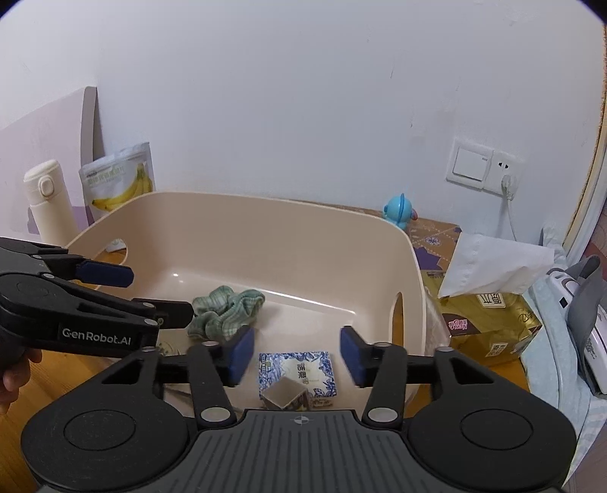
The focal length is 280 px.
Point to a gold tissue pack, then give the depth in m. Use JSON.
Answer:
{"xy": [489, 314], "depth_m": 0.227}

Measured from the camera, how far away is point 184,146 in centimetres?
52.1

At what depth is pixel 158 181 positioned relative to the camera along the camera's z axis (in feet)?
1.898

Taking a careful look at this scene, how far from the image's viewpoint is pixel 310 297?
32.0 centimetres

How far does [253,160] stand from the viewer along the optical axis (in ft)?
1.722

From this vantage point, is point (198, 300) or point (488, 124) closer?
point (198, 300)

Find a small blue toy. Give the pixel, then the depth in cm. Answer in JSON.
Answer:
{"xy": [398, 212], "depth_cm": 43.7}

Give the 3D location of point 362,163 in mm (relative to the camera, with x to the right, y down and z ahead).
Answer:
(114, -194, 497)

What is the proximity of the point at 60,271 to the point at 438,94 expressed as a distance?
0.570 meters

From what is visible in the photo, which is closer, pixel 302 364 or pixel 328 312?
pixel 302 364

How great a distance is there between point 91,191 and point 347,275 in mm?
391

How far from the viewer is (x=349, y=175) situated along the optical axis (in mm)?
515

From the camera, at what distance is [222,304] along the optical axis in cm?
27.9

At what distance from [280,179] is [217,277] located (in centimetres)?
28.1

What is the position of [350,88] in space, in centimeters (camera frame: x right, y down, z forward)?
(8.5, -30.9, 41.7)

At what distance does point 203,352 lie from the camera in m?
0.087

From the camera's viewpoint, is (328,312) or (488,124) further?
(488,124)

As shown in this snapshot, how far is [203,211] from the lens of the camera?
0.295 m

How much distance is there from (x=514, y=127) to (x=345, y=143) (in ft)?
1.149

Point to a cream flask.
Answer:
(49, 204)
